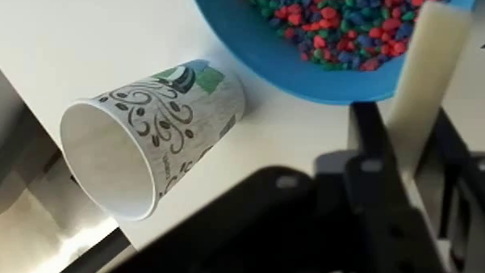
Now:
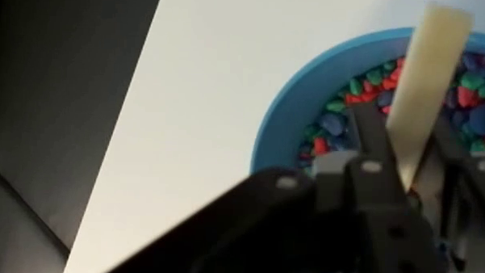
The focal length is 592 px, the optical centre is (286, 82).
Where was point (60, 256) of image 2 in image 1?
out of view
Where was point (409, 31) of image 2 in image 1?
out of view
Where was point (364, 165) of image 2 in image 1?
on the gripper
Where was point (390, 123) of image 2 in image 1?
on the gripper
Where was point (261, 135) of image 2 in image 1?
out of view
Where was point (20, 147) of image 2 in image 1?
out of view
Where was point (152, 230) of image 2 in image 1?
out of view
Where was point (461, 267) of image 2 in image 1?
on the gripper
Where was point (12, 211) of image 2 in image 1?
out of view
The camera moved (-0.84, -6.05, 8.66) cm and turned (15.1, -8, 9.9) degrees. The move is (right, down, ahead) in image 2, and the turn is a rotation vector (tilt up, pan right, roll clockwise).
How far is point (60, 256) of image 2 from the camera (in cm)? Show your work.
Match in image 1: out of view, so can't triangulate
Depth by eye ~ 108.9 cm
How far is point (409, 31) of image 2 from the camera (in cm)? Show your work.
Match in image 1: out of view, so can't triangulate
Depth by eye ~ 19.5 cm
